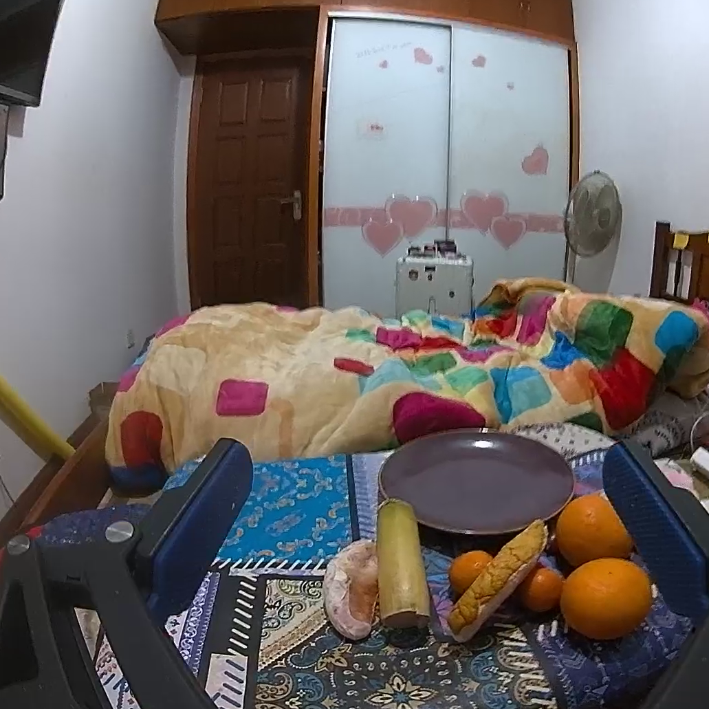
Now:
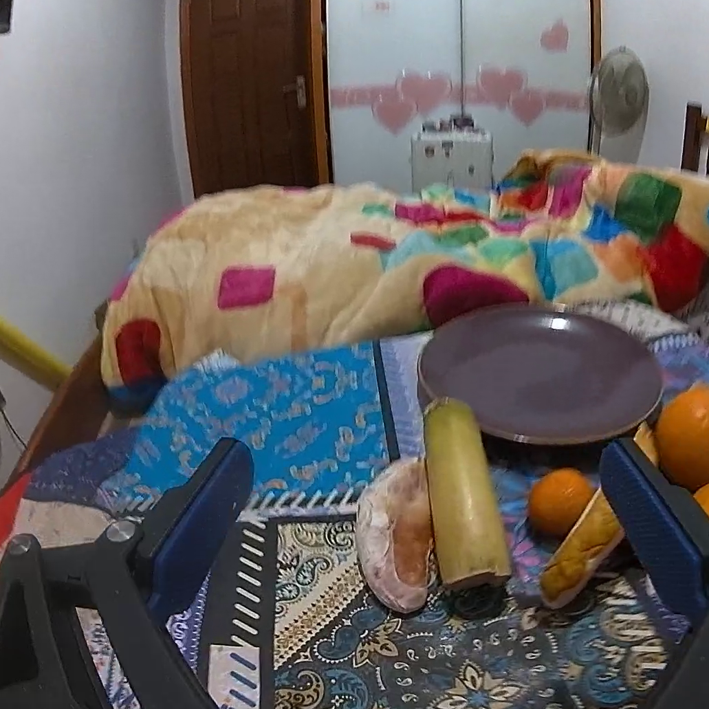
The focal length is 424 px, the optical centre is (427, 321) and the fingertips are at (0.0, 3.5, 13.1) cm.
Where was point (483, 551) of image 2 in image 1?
[408, 597]
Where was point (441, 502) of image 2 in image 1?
[383, 566]
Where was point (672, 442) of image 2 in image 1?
[565, 531]
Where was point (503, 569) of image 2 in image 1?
[423, 611]
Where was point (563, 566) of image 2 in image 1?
[462, 609]
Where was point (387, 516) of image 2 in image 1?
[346, 575]
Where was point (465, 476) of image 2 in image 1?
[401, 549]
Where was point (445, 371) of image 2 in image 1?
[397, 479]
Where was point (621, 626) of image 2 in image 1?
[512, 660]
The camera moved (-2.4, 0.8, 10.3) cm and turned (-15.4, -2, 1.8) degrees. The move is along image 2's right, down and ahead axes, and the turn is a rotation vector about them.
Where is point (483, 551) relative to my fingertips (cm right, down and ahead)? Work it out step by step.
Match in image 1: (408, 597)
Lens distortion: too large to triangulate
Estimated depth ≈ 16.8 cm
Right of the camera ≈ 2.5 cm
Down from the camera ≈ 10.2 cm
From the fingertips = (right, down, depth) - fingertips = (2.5, 10.2, 16.8) - (0.0, 3.5, 13.1) = (2.5, 6.7, 3.7) cm
Between the fingers? no
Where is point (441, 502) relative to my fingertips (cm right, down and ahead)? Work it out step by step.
Match in image 1: (383, 566)
Lens distortion: too large to triangulate
Estimated depth ≈ 19.6 cm
Right of the camera ≈ 0.7 cm
Down from the camera ≈ 8.9 cm
From the fingertips = (right, down, depth) - fingertips = (0.7, 8.9, 19.6) - (0.0, 3.5, 13.1) = (0.7, 5.4, 6.5) cm
Between the fingers? no
